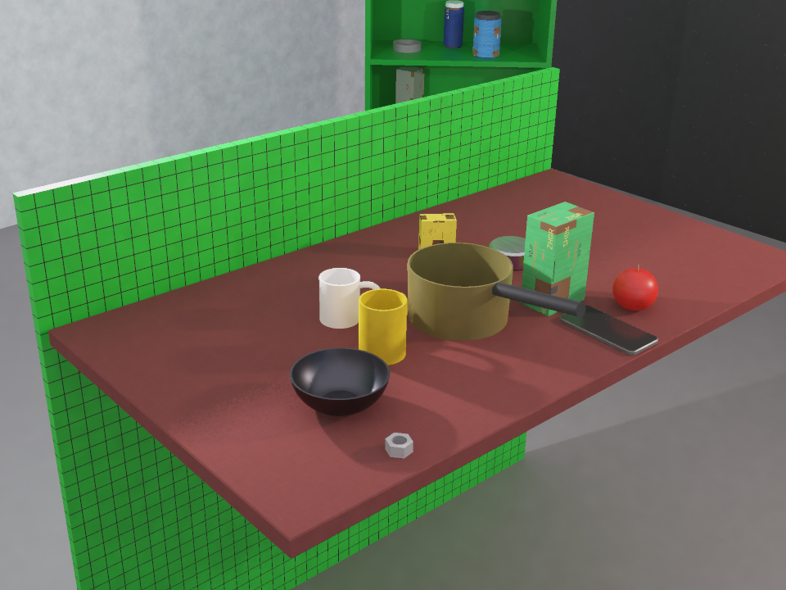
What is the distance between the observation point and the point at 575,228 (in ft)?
5.406

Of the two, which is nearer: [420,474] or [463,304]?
[420,474]

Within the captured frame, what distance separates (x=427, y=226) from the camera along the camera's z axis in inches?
72.88

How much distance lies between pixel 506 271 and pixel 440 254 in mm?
120

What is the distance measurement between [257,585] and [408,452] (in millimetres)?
1000

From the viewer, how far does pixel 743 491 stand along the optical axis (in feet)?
8.546

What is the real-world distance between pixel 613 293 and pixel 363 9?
360.2cm

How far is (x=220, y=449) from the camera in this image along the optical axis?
1.339m

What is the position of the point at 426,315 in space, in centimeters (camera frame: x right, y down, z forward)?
(5.4, 3.2, 161.0)

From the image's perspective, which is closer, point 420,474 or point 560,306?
point 420,474

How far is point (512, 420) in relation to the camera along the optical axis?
4.628 feet

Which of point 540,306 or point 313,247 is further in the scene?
point 313,247

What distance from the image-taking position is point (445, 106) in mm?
2050

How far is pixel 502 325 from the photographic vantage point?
164.0 centimetres

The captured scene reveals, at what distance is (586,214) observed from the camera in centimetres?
166.0

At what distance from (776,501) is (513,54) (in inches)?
63.70

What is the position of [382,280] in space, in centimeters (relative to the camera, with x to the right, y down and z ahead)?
(-1.8, -2.5, 179.7)
